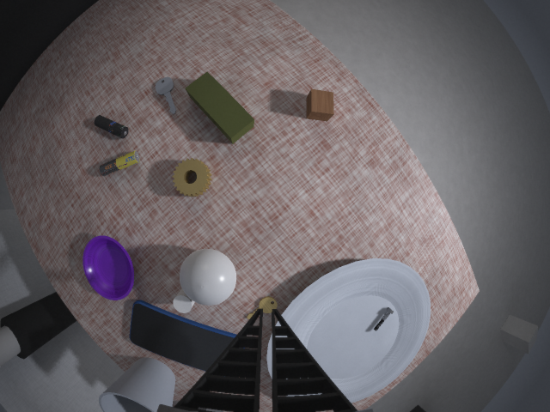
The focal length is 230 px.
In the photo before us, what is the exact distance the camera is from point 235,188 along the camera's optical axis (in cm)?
23.7

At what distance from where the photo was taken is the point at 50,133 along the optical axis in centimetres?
20.5

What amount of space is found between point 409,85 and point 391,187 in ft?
4.32

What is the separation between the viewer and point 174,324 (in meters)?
0.22

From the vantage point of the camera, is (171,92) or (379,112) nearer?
(171,92)

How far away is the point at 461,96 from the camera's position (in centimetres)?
117.9

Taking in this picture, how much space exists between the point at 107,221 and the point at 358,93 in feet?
1.12

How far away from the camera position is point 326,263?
0.25m

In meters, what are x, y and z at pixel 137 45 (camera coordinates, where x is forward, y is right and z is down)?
(0.219, -0.187, -0.218)

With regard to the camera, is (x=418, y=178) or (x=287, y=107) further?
(x=418, y=178)

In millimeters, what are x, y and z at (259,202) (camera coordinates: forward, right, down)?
(239, -17, -4)

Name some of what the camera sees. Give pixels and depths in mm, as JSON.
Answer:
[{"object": "bowl", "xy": [108, 268], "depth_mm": 216}, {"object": "cap", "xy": [182, 302], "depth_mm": 206}, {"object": "bolt", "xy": [383, 318], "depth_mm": 247}, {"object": "phone", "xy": [176, 336], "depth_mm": 222}, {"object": "key", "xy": [265, 305], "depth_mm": 238}, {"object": "ball", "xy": [208, 276], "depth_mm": 182}]

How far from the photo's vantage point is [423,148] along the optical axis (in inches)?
44.31

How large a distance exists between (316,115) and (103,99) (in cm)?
26.8

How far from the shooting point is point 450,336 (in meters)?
1.19

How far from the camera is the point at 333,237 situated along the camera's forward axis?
0.25m

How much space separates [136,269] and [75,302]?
5.14 inches
